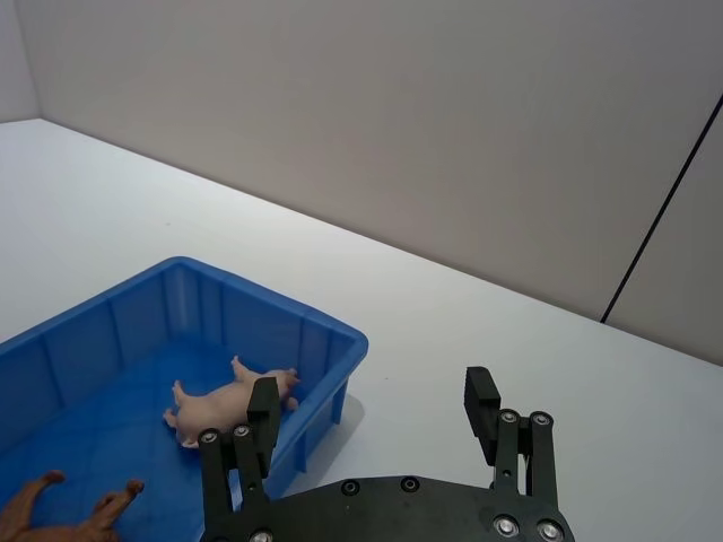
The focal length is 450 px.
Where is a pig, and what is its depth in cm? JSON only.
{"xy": [219, 409], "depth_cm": 29.2}
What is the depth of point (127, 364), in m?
0.333
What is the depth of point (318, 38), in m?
0.506
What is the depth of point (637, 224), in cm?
45.0
